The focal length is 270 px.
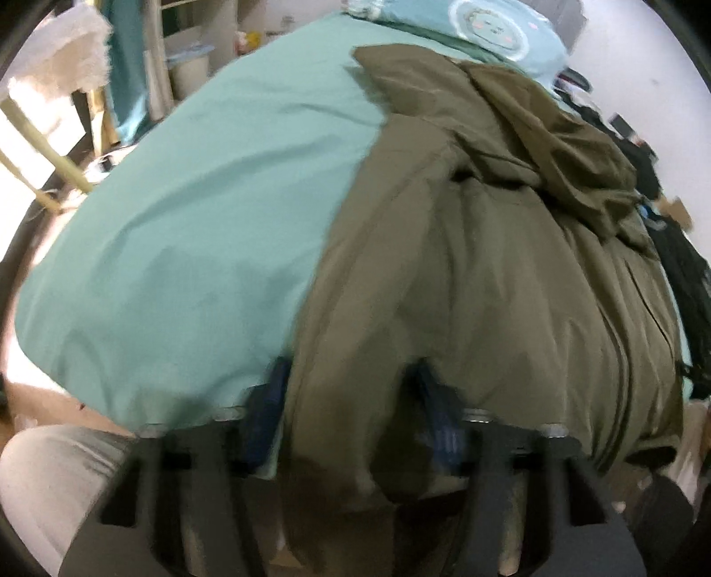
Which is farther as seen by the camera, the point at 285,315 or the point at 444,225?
the point at 444,225

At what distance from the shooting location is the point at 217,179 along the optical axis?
155 millimetres

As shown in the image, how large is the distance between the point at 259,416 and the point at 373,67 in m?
0.366

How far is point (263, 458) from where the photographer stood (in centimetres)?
6.5

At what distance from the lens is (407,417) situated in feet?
0.341

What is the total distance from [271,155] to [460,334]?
17.2cm

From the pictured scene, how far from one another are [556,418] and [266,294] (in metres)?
0.172

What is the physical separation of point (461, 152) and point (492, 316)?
13.8 cm

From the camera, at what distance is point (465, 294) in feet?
0.464

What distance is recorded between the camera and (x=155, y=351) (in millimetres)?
100

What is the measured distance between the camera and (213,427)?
67mm

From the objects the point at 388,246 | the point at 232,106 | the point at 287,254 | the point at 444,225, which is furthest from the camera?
the point at 232,106

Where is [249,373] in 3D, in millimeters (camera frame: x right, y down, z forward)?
(-44, 36, 108)

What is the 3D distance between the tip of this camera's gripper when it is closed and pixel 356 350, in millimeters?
39

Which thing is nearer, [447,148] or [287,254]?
[287,254]

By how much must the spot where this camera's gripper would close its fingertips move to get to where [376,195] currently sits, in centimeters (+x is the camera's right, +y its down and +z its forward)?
(1.3, -8.4, 0.4)

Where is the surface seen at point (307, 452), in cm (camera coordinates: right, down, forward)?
(-1.5, 5.5, 8.1)

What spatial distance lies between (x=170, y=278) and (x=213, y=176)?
0.267 feet

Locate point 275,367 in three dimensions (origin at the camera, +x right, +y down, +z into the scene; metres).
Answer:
(-0.030, 0.030, 0.100)

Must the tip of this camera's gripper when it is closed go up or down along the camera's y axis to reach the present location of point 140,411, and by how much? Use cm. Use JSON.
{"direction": "down", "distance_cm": 2.0}

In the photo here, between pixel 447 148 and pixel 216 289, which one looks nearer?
pixel 216 289

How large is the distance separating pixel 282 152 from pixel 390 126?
0.086 meters

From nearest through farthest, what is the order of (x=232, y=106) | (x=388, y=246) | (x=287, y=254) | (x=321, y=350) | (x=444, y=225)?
(x=321, y=350), (x=388, y=246), (x=287, y=254), (x=444, y=225), (x=232, y=106)

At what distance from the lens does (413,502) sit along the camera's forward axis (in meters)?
0.091

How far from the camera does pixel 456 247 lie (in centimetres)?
15.3

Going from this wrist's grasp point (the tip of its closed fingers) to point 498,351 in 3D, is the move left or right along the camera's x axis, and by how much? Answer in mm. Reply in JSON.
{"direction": "right", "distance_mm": 79}

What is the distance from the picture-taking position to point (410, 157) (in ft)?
0.505
